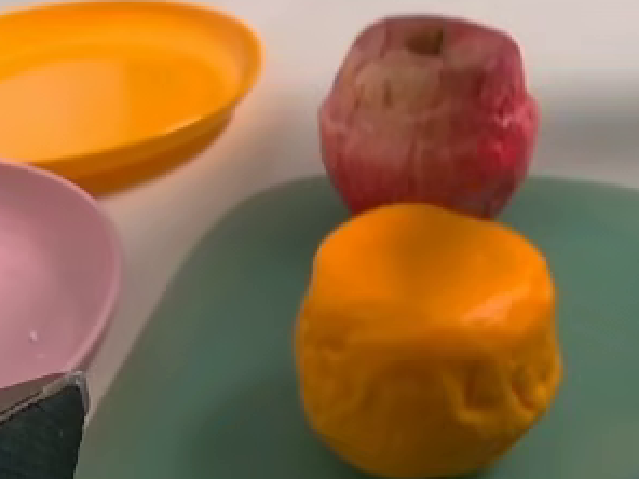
- How far does the spot at pixel (x=385, y=404) lie from the point of view of this shot?
- 0.192 metres.
- Where in the image can you see a yellow plate? If something is missing from the image, reply 'absent'.
- (x=59, y=83)
